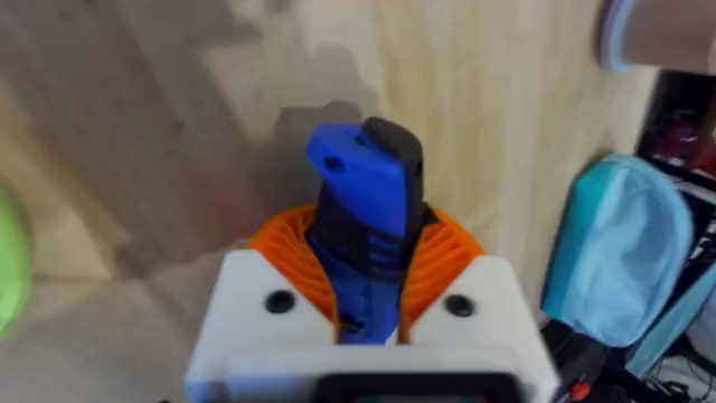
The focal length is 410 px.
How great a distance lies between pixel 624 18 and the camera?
0.894ft

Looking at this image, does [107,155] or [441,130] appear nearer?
[107,155]

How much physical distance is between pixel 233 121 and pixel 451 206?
166 millimetres

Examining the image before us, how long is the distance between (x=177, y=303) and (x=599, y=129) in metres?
0.361

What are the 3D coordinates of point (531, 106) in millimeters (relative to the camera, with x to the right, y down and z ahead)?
(116, -61, 280)

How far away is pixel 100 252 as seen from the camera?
5.90 inches

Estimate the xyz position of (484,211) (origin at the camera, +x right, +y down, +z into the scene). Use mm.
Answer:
(92, 12, 307)

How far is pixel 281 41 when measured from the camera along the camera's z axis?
15.4cm

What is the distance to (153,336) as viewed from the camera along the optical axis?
0.594ft

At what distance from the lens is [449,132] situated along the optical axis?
0.239 meters

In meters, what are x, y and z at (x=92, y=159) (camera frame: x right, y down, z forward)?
(-0.089, -0.012, 0.134)

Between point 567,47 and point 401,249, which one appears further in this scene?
point 567,47

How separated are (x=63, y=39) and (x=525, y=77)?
0.239 m

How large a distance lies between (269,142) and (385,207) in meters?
0.057

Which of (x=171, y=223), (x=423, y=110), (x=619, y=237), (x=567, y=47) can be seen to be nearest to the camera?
(x=171, y=223)

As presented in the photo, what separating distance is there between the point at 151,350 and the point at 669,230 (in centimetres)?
39.0

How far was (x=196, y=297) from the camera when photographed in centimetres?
18.5

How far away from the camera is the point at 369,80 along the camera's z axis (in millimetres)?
187

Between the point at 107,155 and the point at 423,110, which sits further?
the point at 423,110

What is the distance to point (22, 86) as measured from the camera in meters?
0.115

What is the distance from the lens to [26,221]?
131 millimetres

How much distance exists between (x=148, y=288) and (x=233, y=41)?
0.105 meters

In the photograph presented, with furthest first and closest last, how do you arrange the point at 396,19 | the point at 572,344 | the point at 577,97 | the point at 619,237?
the point at 572,344
the point at 619,237
the point at 577,97
the point at 396,19
